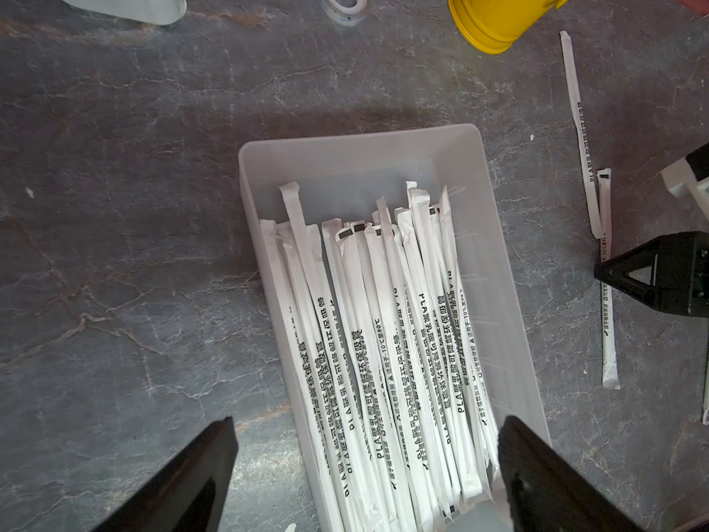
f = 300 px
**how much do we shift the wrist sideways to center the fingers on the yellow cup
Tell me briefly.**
Roughly 12.4 centimeters to the right.

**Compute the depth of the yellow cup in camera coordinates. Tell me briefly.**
28.6 centimeters, roughly.

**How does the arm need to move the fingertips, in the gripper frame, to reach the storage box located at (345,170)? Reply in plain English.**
1.5 centimeters to the left, 4.2 centimeters up and 18.5 centimeters forward, relative to the hand.

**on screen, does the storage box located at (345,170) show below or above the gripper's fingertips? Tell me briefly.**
The storage box located at (345,170) appears above the gripper's fingertips in the camera image.

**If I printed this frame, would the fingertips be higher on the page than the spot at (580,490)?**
Yes.

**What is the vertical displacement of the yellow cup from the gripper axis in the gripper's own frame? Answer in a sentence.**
Go 15.2 centimeters up.

